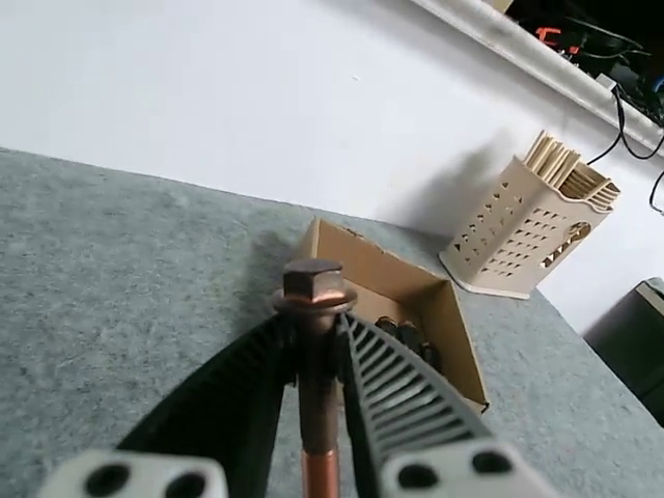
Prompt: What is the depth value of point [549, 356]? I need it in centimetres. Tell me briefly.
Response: Looks like 55.0cm.

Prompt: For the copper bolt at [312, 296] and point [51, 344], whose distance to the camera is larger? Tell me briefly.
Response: Point [51, 344], I'd say.

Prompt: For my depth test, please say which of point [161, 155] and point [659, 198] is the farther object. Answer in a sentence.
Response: Point [659, 198] is more distant.

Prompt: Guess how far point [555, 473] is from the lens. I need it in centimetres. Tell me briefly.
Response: Looks like 39.4cm.

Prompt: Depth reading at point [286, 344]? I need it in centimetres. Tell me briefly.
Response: About 11.9cm.

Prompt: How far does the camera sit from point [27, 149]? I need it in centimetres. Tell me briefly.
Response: Roughly 37.8cm.

